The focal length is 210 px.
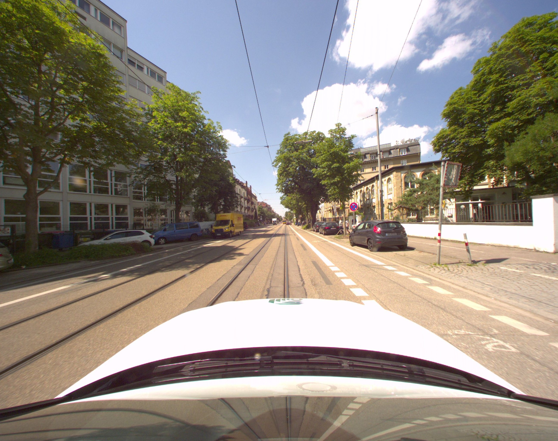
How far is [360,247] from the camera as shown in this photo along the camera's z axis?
11.4 meters

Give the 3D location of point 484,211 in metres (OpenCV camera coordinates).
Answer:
(26.25, -0.99, 27.18)

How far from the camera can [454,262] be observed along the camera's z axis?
671 centimetres

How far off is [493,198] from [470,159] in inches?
384

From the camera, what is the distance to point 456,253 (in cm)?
801

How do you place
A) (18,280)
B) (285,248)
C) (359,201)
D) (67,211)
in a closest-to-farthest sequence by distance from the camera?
(18,280) < (285,248) < (67,211) < (359,201)

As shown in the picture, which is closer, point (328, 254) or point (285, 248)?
point (328, 254)

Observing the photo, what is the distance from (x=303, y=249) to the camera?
1127cm

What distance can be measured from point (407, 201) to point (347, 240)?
1060cm

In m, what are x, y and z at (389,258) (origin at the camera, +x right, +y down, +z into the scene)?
(4.06, 1.49, 7.99)

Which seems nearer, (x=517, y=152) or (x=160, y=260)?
(x=160, y=260)

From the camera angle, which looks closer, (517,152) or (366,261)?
(366,261)

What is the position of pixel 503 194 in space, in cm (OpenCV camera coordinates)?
(2247, -252, 2130)

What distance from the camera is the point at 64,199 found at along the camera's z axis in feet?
63.4

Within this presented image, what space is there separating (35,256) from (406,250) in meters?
16.8

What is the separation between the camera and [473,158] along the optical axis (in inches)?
799

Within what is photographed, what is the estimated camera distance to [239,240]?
1839 centimetres

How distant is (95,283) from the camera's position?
19.4ft

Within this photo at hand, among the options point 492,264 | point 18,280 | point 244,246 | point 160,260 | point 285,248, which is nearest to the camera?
point 492,264

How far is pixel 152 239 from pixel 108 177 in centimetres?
1365

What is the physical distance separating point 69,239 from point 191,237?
859cm

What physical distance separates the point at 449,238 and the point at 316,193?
65.4 feet

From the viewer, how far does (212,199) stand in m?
32.0
